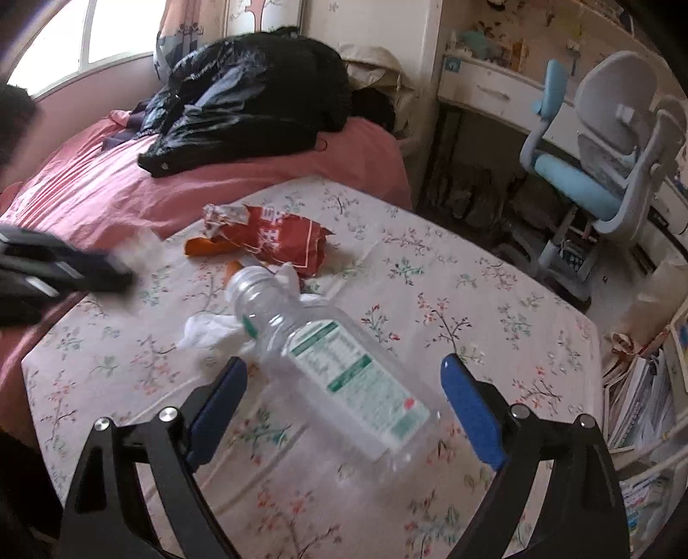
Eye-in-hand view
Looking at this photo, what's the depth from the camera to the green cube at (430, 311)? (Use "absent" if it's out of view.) absent
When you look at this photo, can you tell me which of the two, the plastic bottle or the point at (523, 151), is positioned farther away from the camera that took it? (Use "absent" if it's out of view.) The point at (523, 151).
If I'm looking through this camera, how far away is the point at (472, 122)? Approximately 1109 mm.
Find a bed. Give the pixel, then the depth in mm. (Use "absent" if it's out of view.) (495, 301), 244 mm
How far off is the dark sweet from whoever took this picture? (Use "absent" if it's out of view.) absent
